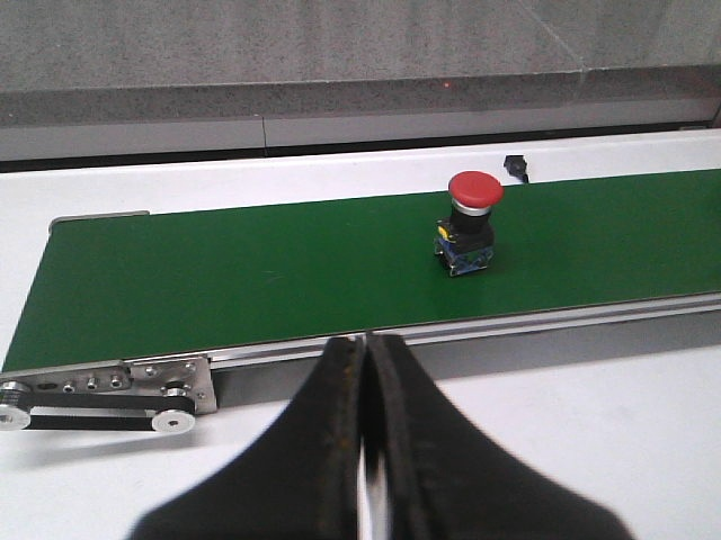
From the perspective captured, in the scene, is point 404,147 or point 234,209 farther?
point 404,147

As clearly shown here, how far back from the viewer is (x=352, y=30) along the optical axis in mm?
699

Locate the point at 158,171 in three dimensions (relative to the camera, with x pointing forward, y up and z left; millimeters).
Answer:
(630, 84, 230)

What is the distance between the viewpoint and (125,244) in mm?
440

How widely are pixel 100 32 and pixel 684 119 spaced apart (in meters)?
0.74

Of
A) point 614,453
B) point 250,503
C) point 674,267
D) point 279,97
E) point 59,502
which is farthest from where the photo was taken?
point 279,97

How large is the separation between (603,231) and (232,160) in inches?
16.14

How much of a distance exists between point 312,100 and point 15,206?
32.9cm

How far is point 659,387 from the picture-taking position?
0.44 m

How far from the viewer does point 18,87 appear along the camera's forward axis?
0.56 m

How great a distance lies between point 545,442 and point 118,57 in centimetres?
57.7

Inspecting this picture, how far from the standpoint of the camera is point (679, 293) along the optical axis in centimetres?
41.5

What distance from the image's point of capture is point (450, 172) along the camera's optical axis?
64.3cm

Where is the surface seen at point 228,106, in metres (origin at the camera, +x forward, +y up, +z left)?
(0.606, 0.152, 0.146)

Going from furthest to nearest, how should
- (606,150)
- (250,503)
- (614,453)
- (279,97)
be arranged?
(606,150), (279,97), (614,453), (250,503)

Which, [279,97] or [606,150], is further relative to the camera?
[606,150]

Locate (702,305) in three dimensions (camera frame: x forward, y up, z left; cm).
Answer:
(42.2, -4.6, -25.8)

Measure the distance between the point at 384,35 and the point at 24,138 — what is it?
42.9 centimetres

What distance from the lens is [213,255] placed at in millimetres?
434

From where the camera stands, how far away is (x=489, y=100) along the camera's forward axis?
0.64m

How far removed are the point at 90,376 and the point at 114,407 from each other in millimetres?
26

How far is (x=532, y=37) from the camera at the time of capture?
0.70 metres

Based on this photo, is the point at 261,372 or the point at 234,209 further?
the point at 234,209
